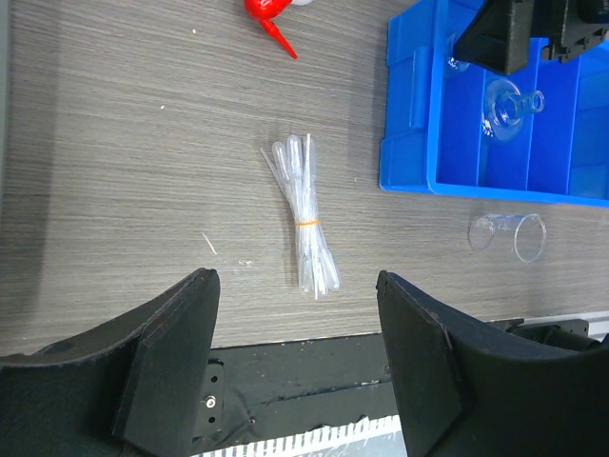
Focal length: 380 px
Query: The red cap at column 259, row 13: nearer than 6 inches to the end effector's fingertips? Answer in JSON.
Result: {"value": false}
Query: how much further does the gripper need to advance to be level with the blue compartmented plastic bin at column 434, row 149
I need it in inches. Answer in JSON.
Result: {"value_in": 7.6}
Query: How far is the blue compartmented plastic bin at column 434, row 149 displaced sideways from the gripper fingers? I need it in inches. Answer in JSON. Count left as positive.
Result: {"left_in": -4.8}
